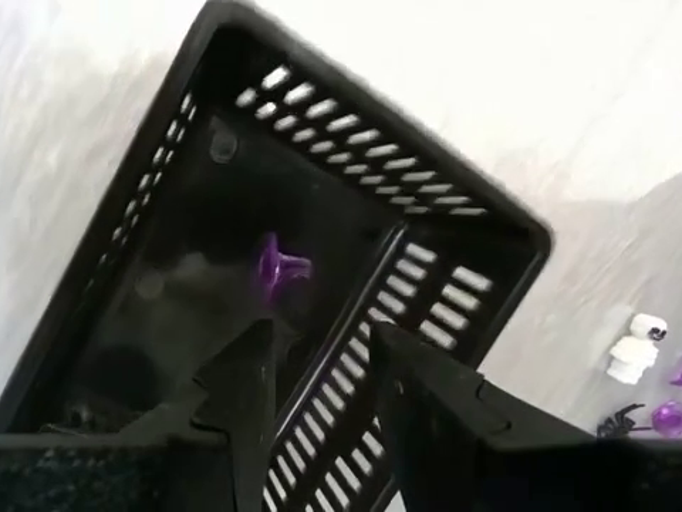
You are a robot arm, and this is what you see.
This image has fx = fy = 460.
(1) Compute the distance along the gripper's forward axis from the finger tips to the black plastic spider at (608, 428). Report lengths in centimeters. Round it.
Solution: 10
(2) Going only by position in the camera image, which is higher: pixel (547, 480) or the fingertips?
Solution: The fingertips.
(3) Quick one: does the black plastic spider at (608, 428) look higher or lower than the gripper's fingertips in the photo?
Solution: Lower.
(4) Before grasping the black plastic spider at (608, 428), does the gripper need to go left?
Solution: No.
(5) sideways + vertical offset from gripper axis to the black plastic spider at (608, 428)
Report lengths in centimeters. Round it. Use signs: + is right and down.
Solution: [16, 11]
